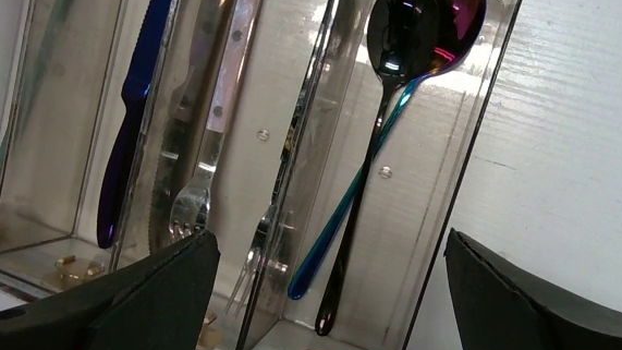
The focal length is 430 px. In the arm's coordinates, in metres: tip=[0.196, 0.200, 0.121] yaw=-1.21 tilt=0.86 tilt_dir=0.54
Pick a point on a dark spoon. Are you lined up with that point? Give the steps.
Dark spoon: pixel (403, 24)
Spot straight below the gripper: (376, 212)
Offset right in the image ≈ 0.017 m
Offset up in the image ≈ 0.099 m
Image right, in the arm's axes = (cos(yaw), sin(yaw)) = (cos(-1.21), sin(-1.21)) = (0.353, -0.936)
Image up, in the arm's axes = (-sin(yaw), cos(yaw)) = (0.936, 0.353)
Move = offset right × image right + offset up × image up = 0.017 × (0.353, -0.936) + 0.099 × (0.936, 0.353) = (0.099, 0.019) m
Target = tip + move = (0.196, 0.200) + (0.099, 0.019) = (0.295, 0.219) m
Distance to move = √(0.099² + 0.019²) = 0.101 m
Lined up (within 0.02 m)? 0.101 ≥ 0.02, so no
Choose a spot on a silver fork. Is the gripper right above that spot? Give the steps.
Silver fork: pixel (190, 214)
Spot straight below the gripper: (376, 212)
Offset right in the image ≈ -0.113 m
Offset up in the image ≈ -0.002 m
Image right, in the arm's axes = (cos(yaw), sin(yaw)) = (cos(-1.21), sin(-1.21)) = (0.353, -0.936)
Image up, in the arm's axes = (-sin(yaw), cos(yaw)) = (0.936, 0.353)
Move = offset right × image right + offset up × image up = -0.113 × (0.353, -0.936) + (-0.002) × (0.936, 0.353) = (-0.042, 0.105) m
Target = tip + move = (0.196, 0.200) + (-0.042, 0.105) = (0.154, 0.305) m
Distance to move = √((-0.042)² + 0.105²) = 0.113 m
Lined up (within 0.02 m)? 0.113 ≥ 0.02, so no
